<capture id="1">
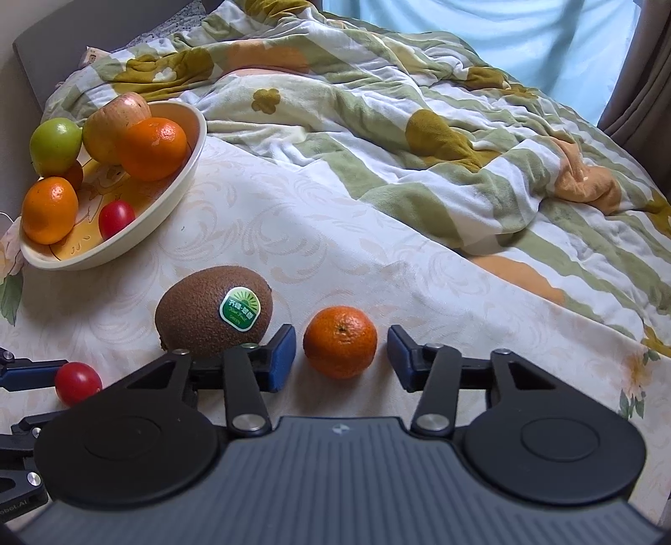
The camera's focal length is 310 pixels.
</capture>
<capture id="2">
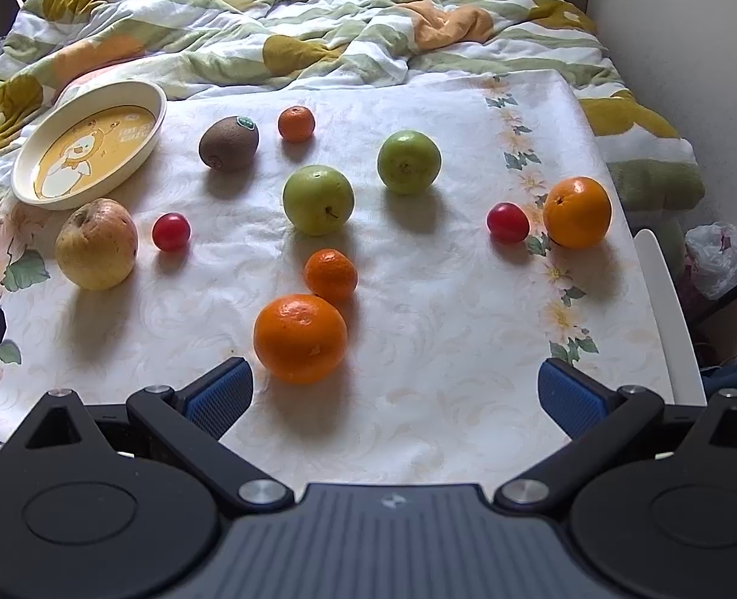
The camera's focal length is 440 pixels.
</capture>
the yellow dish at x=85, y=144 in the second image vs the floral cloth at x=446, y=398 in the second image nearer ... The floral cloth.
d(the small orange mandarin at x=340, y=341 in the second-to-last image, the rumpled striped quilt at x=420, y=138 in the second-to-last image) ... 46.7 cm.
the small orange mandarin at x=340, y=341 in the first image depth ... 13.5 cm.
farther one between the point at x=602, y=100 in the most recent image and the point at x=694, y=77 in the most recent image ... The point at x=694, y=77 in the most recent image.
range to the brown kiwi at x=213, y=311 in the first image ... 12.9 cm.
